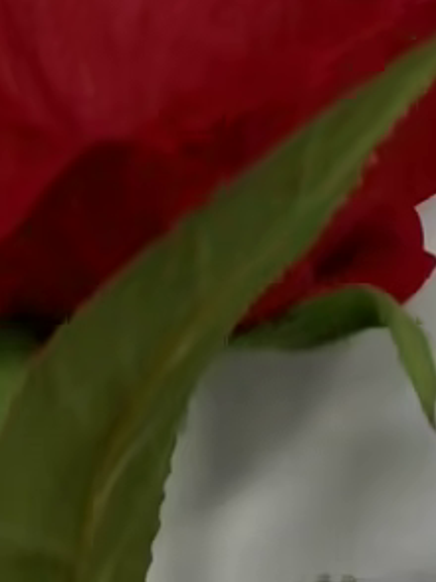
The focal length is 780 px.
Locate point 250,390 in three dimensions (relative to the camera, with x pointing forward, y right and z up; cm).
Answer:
(13.6, 0.6, -1.8)

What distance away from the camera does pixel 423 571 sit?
0.13m

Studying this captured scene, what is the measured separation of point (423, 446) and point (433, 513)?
0.038 feet

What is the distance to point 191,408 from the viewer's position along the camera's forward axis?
13.6cm

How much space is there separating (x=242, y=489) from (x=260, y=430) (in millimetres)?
11

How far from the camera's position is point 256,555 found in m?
0.13

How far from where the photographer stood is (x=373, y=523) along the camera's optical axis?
13.3 centimetres

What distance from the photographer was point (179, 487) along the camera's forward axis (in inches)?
5.27

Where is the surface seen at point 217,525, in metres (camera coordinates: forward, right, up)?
(0.133, 0.000, -0.041)

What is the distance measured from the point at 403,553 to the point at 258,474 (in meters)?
0.03

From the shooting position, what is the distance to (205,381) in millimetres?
136

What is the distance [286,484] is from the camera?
0.13 m

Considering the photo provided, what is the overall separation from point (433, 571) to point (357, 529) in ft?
0.05

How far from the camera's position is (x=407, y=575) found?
13.2 centimetres

